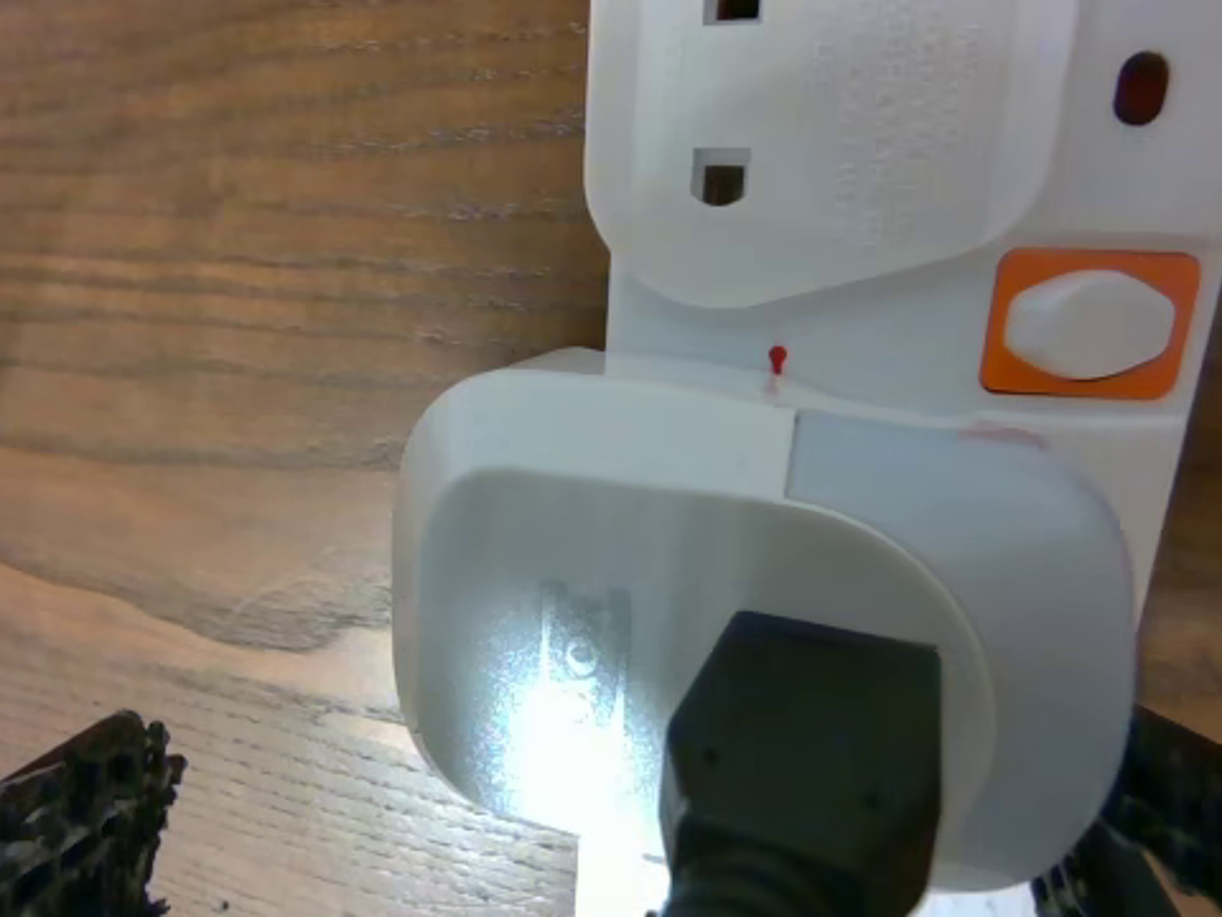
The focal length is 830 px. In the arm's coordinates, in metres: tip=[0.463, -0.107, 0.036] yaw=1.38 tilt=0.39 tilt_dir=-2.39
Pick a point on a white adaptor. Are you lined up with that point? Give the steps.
White adaptor: at (915, 187)
Where the gripper would land: (540, 757)
Error right in the picture ≈ 0.036 m
Error up in the picture ≈ 0.063 m
Picture right, in the arm's axes = (cos(yaw), sin(yaw)) = (cos(1.38), sin(1.38)) = (0.190, 0.982)
Picture up, in the arm's axes = (-sin(yaw), cos(yaw)) = (-0.982, 0.190)
Move = error right * picture right + error up * picture up = 0.036 * (0.190, 0.982) + 0.063 * (-0.982, 0.190) = (-0.055, 0.047) m
New position = tip + move = (0.463, -0.107) + (-0.055, 0.047) = (0.408, -0.060) m
Length of the move = sqrt((-0.055)^2 + 0.047^2) = 0.072 m
Lined up (within 0.02 m)? 0.072 >= 0.02, so no
